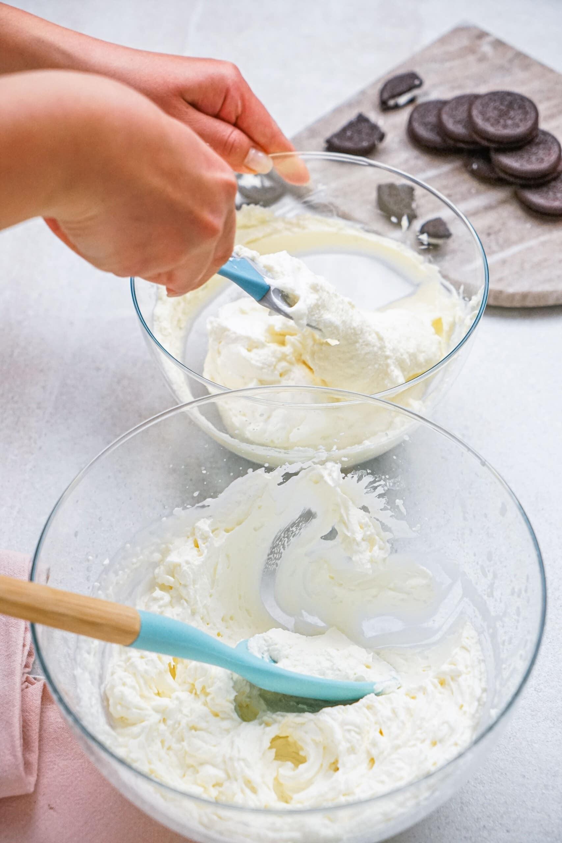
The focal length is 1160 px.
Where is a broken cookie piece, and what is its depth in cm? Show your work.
Position in the image: (356, 137)
Edges: (326, 147), (381, 129)
Apparent span = √((381 − 326)² + (147 − 129)²) = 58 px
Real span ≈ 4.0 cm
Depth = focal length × real span ÷ apparent span = 1160 × 4.0 ÷ 58 = 80.0 cm
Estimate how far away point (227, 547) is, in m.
0.600
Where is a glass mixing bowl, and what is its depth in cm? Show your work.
Position in the image: (335, 264)
Edges: (138, 312), (474, 233)
Apparent span = √((474 − 138)² + (312 − 233)²) = 345 px
Real span ≈ 21.6 cm
Depth = focal length × real span ÷ apparent span = 1160 × 21.6 ÷ 345 = 72.6 cm
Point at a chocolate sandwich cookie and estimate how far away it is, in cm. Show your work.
Position in the image: (504, 119)
Edges: (469, 115), (538, 122)
Apparent span = √((538 − 469)² + (122 − 115)²) = 69 px
Real span ≈ 4.6 cm
Depth = focal length × real span ÷ apparent span = 1160 × 4.6 ÷ 69 = 77.3 cm
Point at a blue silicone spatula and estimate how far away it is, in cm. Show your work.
Position in the image: (258, 286)
Edges: (227, 260), (318, 330)
Apparent span = √((318 − 227)² + (330 − 260)²) = 115 px
Real span ≈ 6.2 cm
Depth = focal length × real span ÷ apparent span = 1160 × 6.2 ÷ 115 = 62.5 cm
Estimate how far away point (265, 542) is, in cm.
60.7
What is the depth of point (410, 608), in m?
0.587
